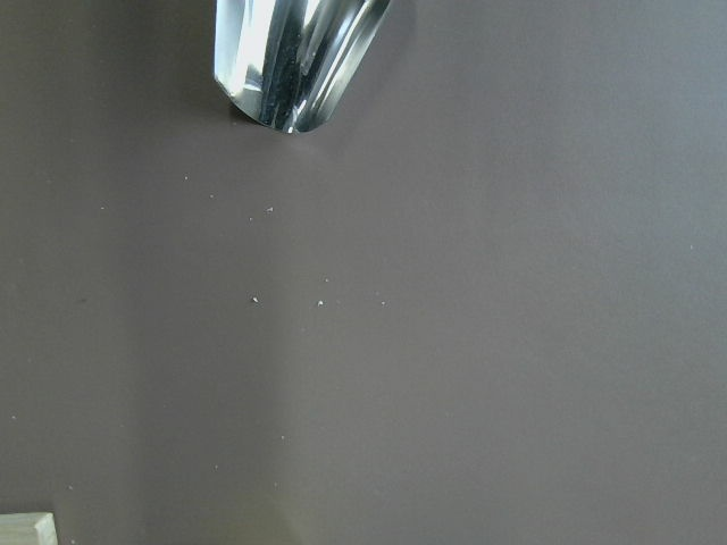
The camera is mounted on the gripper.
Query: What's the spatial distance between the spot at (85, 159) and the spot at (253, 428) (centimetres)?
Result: About 19.2 cm, straight-line.
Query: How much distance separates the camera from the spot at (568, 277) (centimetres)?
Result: 31.2 cm or so.
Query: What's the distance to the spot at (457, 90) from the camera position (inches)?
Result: The camera is 12.0 in from the spot at (457, 90).
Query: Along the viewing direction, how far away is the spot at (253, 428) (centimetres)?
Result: Around 32.6 cm.
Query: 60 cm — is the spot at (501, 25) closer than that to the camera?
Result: Yes.
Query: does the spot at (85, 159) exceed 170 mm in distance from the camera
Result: Yes.
